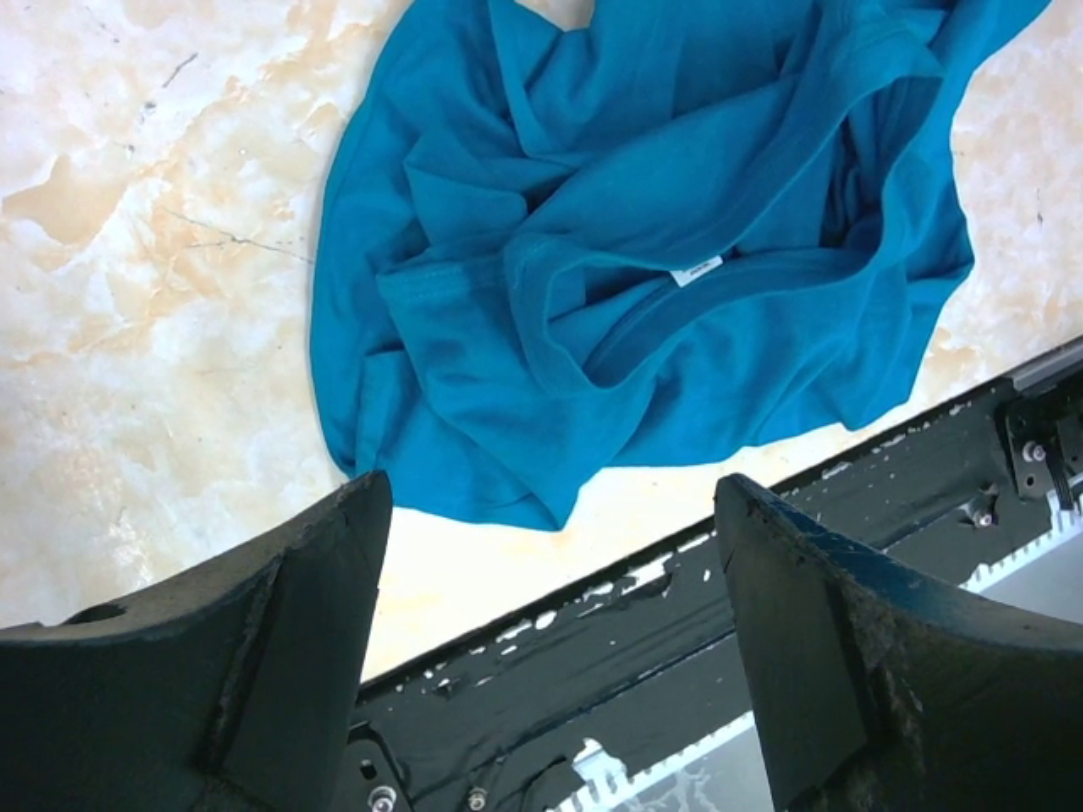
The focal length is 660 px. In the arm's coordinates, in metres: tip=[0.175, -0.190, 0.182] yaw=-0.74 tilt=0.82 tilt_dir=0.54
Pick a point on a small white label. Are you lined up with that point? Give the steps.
Small white label: at (686, 278)
Where the gripper would land if lowered vertically: (463, 423)
Error right in the image ≈ 0.098 m
Error up in the image ≈ 0.062 m
Image right, in the arm's axes = (cos(yaw), sin(yaw)) = (cos(-0.74), sin(-0.74)) = (0.738, -0.674)
Image up, in the arm's axes = (-sin(yaw), cos(yaw)) = (0.674, 0.738)
Move = error right · image right + error up · image up = 0.098 · (0.738, -0.674) + 0.062 · (0.674, 0.738) = (0.114, -0.020) m
Target = tip + move = (0.175, -0.190) + (0.114, -0.020) = (0.289, -0.210) m
Distance to move = √(0.114² + (-0.020)²) = 0.116 m
Lined up (within 0.02 m)? 0.116 ≥ 0.02, so no
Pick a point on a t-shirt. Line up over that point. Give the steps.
T-shirt: at (655, 235)
Where the gripper would land if lowered vertically: (463, 423)
Error right in the image ≈ 0.087 m
Error up in the image ≈ 0.082 m
Image right, in the arm's axes = (cos(yaw), sin(yaw)) = (cos(-0.74), sin(-0.74)) = (0.738, -0.674)
Image up, in the arm's axes = (-sin(yaw), cos(yaw)) = (0.674, 0.738)
Move = error right · image right + error up · image up = 0.087 · (0.738, -0.674) + 0.082 · (0.674, 0.738) = (0.119, 0.002) m
Target = tip + move = (0.175, -0.190) + (0.119, 0.002) = (0.294, -0.188) m
Distance to move = √(0.119² + 0.002²) = 0.119 m
Lined up already (within 0.02 m)? 0.119 ≥ 0.02, so no
